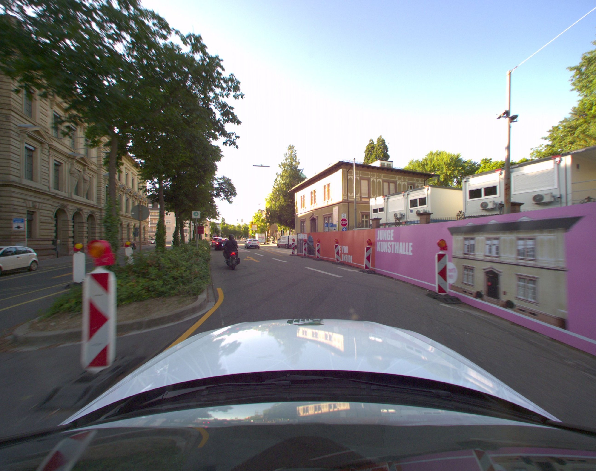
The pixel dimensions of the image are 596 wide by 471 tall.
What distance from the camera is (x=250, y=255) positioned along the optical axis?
1894 cm

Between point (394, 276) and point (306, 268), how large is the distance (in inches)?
158

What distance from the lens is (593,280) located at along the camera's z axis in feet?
9.38

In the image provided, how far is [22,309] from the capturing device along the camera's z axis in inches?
201

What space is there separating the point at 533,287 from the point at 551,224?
1.04 m

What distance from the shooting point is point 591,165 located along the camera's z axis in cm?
1243

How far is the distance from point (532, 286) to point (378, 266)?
6127 millimetres

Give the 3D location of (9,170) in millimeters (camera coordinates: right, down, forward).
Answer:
(-20897, -4474, 15901)

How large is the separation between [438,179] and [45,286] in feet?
181

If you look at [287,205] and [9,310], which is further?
[287,205]

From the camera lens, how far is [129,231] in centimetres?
4164

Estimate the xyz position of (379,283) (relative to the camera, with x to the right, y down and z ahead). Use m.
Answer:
(2.58, 1.63, 7.47)

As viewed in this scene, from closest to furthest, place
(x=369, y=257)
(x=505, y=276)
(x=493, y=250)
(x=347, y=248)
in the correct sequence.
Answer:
(x=505, y=276) → (x=493, y=250) → (x=369, y=257) → (x=347, y=248)

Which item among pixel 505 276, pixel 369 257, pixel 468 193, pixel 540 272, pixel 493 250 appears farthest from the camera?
pixel 468 193

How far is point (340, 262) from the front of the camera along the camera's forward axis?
1350 centimetres

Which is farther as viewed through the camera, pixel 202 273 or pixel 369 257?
pixel 369 257

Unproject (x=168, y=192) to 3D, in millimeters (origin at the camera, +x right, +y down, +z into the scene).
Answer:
(-9205, -2815, 15335)

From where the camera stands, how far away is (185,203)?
52.4 feet

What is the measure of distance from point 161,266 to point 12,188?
19728mm

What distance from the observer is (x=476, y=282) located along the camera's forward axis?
488 centimetres

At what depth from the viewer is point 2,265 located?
36.6 feet

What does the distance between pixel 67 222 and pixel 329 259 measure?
26.6 meters
